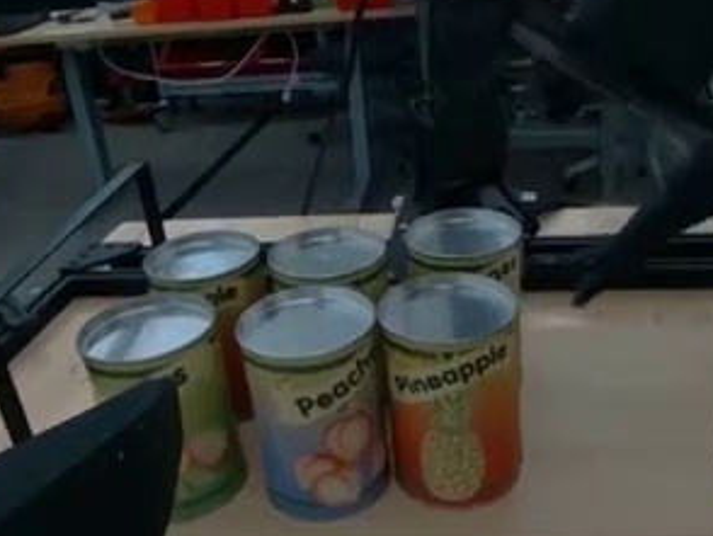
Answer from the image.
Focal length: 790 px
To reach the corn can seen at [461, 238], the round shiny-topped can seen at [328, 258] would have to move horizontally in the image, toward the right.
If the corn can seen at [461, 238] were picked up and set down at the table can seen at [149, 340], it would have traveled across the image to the left.
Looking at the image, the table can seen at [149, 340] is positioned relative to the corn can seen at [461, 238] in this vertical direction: down.
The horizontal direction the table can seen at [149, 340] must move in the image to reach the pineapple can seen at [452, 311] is right.
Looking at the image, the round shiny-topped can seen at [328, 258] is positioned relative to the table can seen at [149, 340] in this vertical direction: up.
